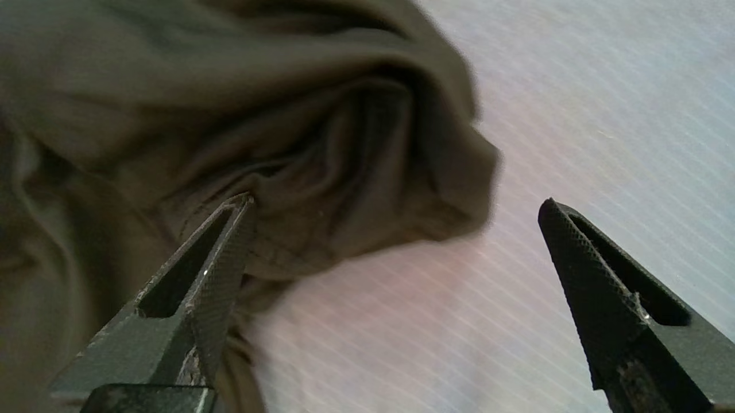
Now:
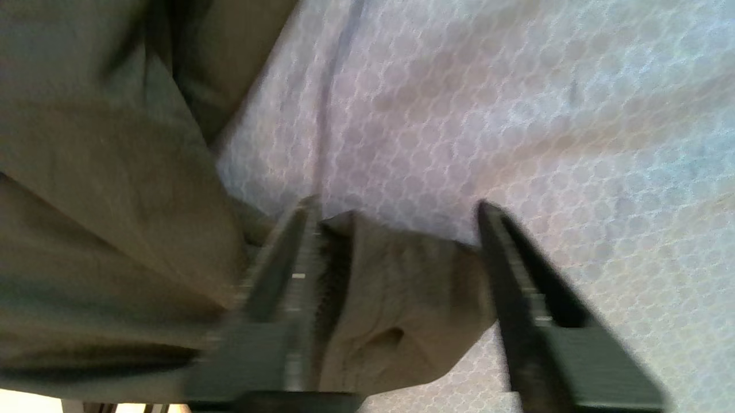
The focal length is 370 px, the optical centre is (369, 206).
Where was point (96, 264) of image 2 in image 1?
out of view
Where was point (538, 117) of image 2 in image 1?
out of view
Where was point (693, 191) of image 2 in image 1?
out of view
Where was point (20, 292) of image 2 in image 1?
out of view
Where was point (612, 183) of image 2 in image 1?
out of view
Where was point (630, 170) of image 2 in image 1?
out of view
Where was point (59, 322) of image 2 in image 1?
out of view
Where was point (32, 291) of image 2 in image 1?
out of view
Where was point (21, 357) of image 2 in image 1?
out of view
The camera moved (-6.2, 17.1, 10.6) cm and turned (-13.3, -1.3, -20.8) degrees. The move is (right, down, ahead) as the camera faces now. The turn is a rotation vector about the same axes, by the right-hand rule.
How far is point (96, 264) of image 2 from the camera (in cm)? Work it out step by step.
Match in image 1: out of view, so can't triangulate
Depth ≈ 12.1 cm
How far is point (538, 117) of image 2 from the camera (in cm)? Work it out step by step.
Match in image 1: out of view, so can't triangulate
Depth ≈ 12.2 cm
